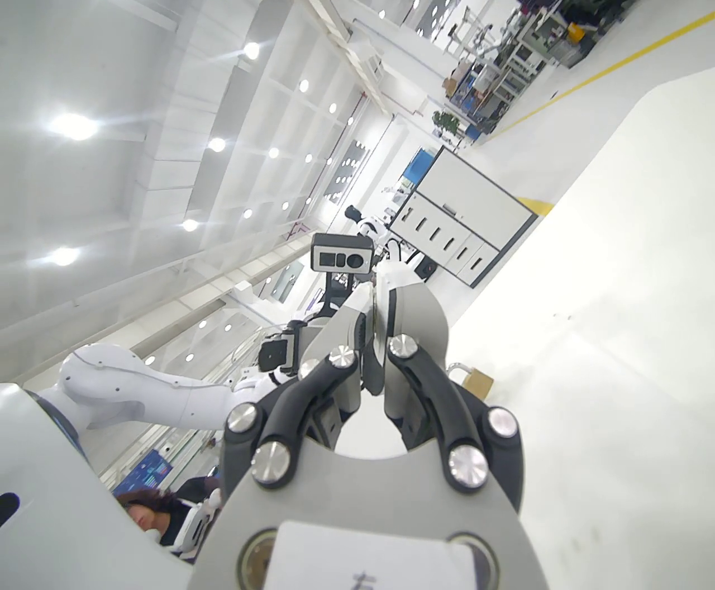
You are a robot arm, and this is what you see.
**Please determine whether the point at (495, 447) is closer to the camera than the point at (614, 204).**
Yes.

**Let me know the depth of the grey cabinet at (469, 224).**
Roughly 232.8 cm from the viewpoint.

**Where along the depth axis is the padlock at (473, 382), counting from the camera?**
I'd estimate 35.5 cm.

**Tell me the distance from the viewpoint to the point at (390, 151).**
Its depth is about 640.3 cm.

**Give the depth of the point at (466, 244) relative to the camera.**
Roughly 238.2 cm from the viewpoint.

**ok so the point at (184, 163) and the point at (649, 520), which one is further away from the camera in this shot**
The point at (184, 163) is further.

